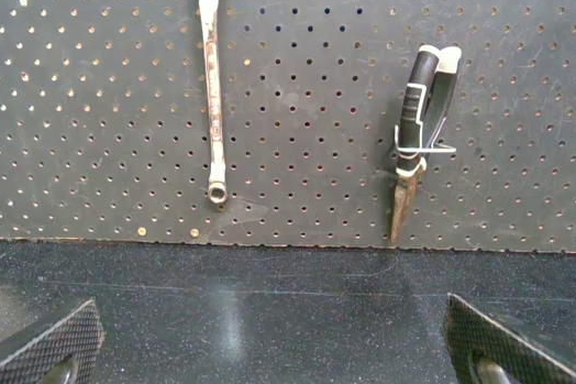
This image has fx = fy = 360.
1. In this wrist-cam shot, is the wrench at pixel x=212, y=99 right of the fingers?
no
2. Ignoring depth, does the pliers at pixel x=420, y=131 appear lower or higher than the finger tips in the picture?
higher
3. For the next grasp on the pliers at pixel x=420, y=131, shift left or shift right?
right
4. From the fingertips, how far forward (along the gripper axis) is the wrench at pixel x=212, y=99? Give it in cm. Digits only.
23.0
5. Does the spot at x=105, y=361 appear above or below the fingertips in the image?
below
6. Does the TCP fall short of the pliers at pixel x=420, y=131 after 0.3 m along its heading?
no
